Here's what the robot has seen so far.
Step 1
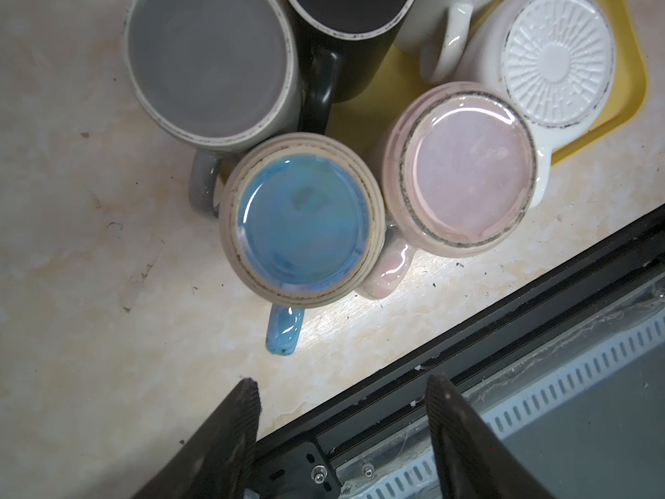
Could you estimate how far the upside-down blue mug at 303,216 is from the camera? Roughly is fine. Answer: 14 cm.
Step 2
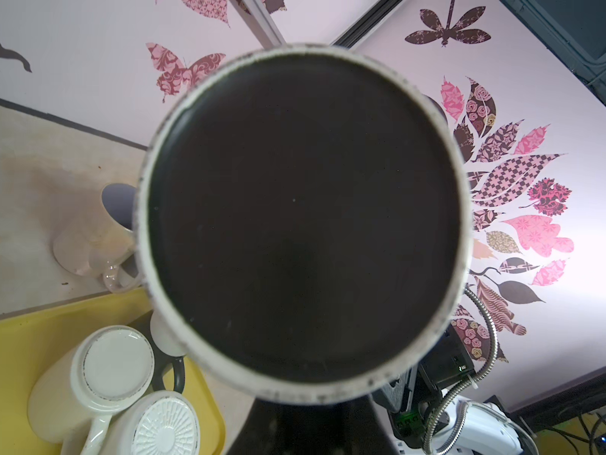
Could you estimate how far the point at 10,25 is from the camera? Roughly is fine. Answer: 39 cm.
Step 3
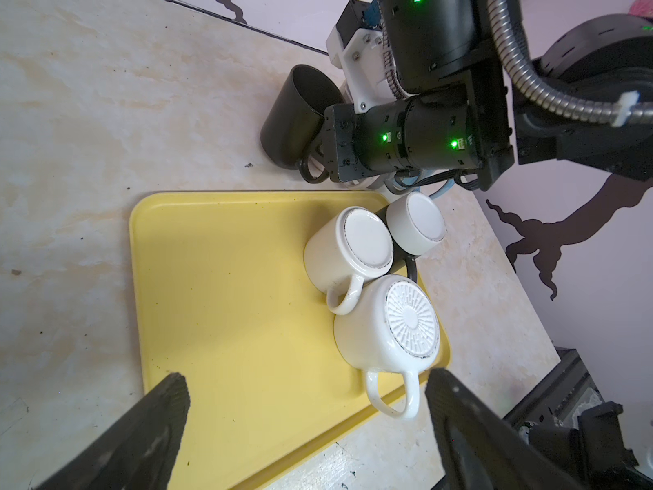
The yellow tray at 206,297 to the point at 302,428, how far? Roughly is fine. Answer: 16 cm.
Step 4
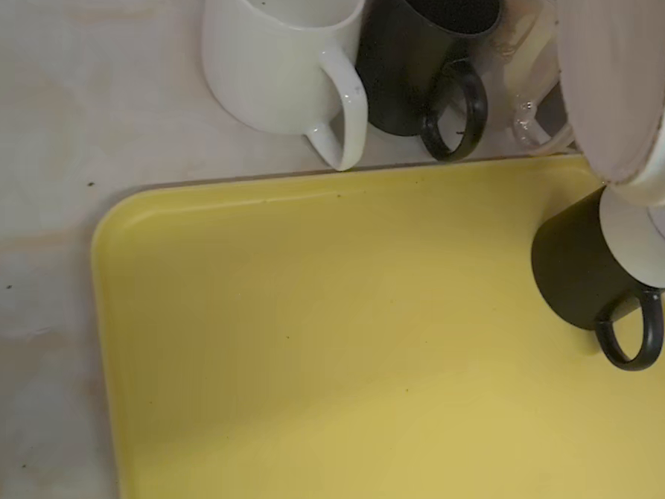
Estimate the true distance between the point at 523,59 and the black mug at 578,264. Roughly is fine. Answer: 14 cm.
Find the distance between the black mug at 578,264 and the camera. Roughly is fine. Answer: 31 cm.
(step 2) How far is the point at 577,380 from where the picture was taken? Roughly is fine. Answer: 59 cm.
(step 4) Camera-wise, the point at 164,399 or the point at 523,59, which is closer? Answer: The point at 164,399.
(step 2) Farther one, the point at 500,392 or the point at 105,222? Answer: The point at 500,392.
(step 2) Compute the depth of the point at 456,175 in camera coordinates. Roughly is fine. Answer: 6 cm.
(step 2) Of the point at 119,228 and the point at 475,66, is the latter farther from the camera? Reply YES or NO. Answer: YES.
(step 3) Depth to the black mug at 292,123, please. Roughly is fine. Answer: 32 cm.
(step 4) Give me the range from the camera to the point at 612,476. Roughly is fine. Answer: 30 cm.
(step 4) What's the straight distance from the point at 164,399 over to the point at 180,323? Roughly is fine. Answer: 4 cm.
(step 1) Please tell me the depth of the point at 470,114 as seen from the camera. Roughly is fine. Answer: 13 cm.
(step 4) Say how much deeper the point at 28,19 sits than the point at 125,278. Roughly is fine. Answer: 5 cm.
